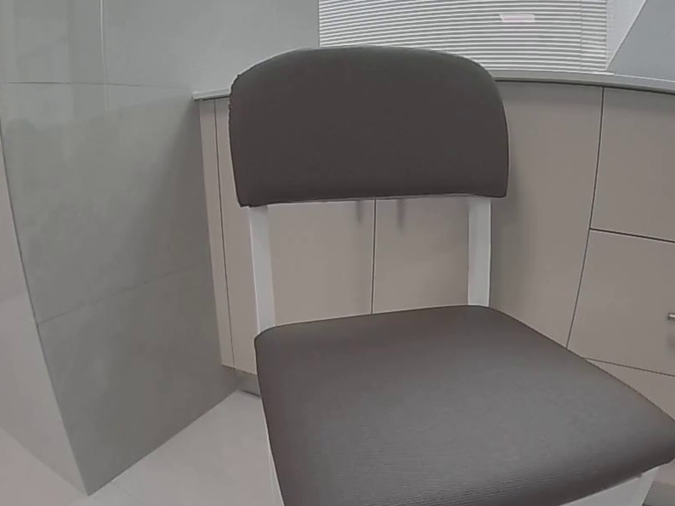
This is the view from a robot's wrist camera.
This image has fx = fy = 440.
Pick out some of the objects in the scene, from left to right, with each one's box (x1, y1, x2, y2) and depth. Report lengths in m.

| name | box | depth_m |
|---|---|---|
| beige drawer cabinet | [216, 101, 375, 373] | 0.892 |
| beige drawer cabinet | [492, 82, 602, 344] | 0.658 |

